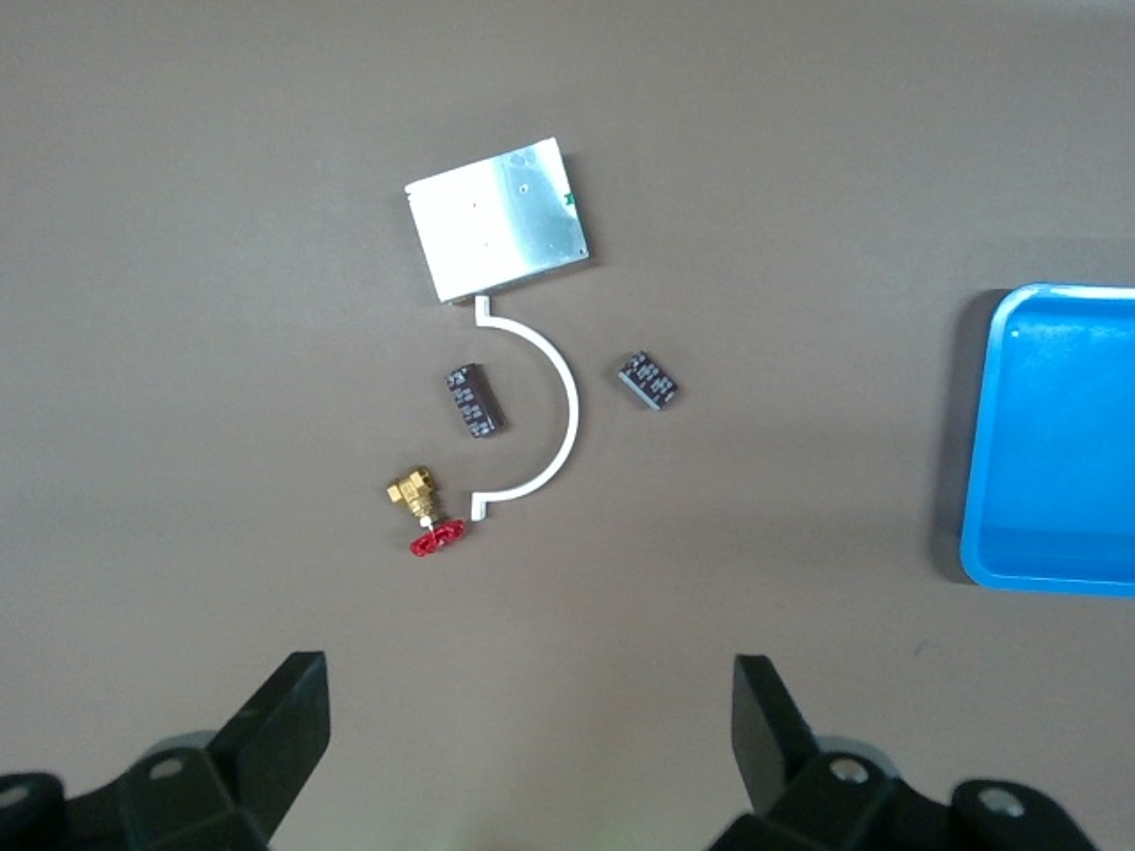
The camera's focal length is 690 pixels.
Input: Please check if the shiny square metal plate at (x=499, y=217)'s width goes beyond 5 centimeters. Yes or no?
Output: yes
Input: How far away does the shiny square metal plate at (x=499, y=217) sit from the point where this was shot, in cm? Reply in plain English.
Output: From the lens, the shiny square metal plate at (x=499, y=217) is about 56.2 centimeters away.
